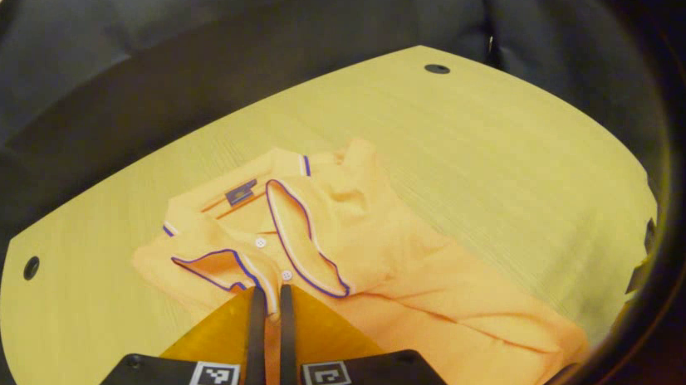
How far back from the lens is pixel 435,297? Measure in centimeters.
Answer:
17.9 cm
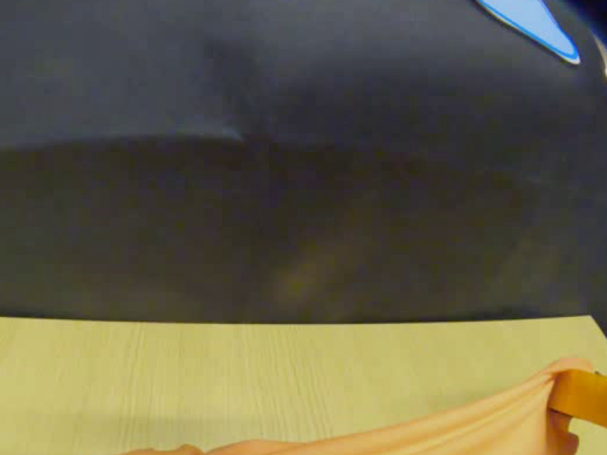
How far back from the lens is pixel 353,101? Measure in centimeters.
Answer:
27.8 cm
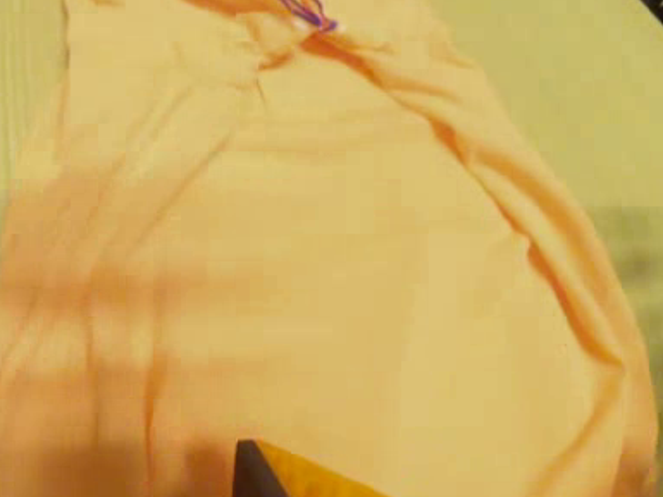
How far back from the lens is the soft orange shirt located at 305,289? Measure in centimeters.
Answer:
20.1 cm
